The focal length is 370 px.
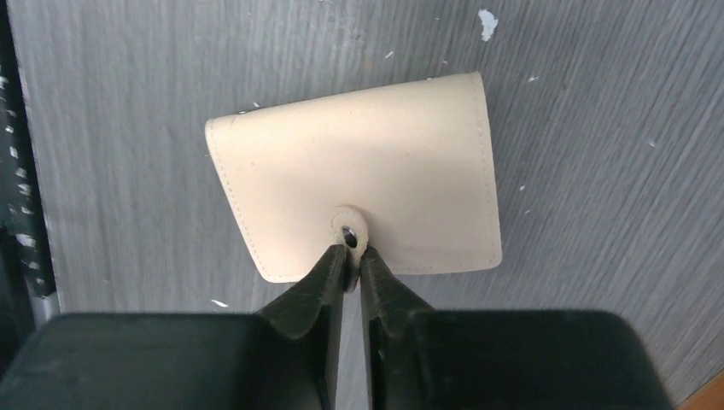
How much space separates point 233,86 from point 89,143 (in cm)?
7.9

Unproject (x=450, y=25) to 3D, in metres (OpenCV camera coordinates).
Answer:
(0.035, -0.069, 0.137)

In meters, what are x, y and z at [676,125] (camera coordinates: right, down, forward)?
(0.124, -0.033, 0.142)

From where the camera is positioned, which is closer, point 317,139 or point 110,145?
point 317,139

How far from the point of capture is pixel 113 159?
6.83 inches

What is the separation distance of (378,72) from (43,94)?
5.93 inches

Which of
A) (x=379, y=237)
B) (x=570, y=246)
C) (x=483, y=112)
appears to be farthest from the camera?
(x=570, y=246)

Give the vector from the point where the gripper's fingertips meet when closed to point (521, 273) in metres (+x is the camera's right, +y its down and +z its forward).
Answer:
(0.081, 0.012, 0.025)

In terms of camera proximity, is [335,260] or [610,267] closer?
[335,260]

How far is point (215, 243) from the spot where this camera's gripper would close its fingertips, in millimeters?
78

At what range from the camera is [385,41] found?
14.1cm

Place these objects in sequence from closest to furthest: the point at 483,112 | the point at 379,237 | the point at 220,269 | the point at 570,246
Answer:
1. the point at 483,112
2. the point at 379,237
3. the point at 570,246
4. the point at 220,269

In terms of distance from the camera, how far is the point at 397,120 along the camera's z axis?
0.125 m

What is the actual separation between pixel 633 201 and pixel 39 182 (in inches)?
10.94

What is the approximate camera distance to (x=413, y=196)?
0.134 meters

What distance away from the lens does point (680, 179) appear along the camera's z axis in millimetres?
150

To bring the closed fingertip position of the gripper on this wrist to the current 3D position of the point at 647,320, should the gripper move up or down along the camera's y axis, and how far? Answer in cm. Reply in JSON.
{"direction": "down", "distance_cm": 3.6}

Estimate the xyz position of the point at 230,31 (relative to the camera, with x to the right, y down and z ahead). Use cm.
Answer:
(-5.1, -7.1, 14.6)

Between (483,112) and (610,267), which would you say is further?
(610,267)

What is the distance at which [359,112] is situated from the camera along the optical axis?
12.6 centimetres

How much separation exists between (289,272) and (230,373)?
4.72 inches

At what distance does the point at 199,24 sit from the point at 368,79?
7.1cm

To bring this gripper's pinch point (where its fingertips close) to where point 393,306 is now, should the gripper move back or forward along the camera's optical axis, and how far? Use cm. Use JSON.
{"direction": "back", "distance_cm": 6.4}

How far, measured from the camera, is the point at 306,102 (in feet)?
0.440

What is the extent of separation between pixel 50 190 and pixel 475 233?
0.670ft

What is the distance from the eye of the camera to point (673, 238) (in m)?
0.160

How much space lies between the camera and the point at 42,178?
18.2 centimetres
